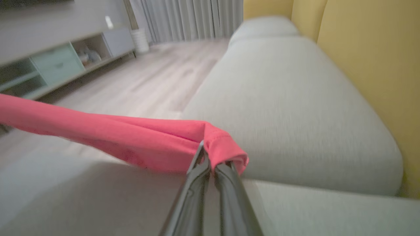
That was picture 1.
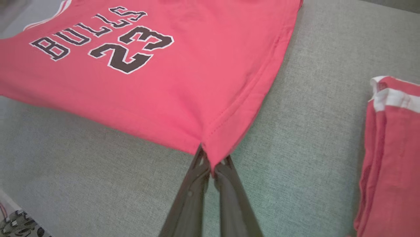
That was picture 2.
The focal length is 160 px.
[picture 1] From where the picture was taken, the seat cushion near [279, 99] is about 0.46 m away.
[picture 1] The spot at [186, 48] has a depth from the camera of 2.74 m.
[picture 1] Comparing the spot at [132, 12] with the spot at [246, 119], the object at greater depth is the spot at [132, 12].
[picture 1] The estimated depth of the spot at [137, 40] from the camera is 2.71 m.
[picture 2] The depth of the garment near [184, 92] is 0.17 m.
